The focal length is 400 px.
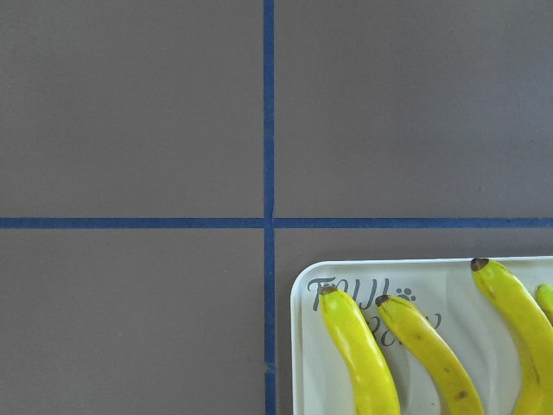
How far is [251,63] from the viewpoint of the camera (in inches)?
14.70

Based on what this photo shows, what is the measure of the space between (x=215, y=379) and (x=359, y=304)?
151 mm

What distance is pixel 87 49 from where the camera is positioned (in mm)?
362

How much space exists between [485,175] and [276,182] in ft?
0.67

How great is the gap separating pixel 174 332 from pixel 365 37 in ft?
1.08

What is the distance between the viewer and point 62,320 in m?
0.36

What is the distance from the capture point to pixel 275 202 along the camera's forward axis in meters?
0.38

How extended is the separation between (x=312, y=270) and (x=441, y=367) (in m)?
0.14

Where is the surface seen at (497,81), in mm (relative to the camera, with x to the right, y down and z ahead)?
(215, -125, 391)

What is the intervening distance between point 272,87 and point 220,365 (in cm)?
26.3

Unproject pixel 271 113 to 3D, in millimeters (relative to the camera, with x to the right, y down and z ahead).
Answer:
(-5, -90, 375)

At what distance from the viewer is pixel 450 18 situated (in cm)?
38.7

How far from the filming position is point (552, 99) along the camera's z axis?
0.40 meters

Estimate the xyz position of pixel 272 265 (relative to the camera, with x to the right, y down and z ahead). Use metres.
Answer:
(-0.004, 0.053, 0.377)

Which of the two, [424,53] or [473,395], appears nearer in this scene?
[473,395]

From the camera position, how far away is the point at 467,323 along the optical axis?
39.2 cm

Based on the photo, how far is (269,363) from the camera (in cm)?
37.8

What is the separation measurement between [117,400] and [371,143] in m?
0.34

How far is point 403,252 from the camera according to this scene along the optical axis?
1.269 ft
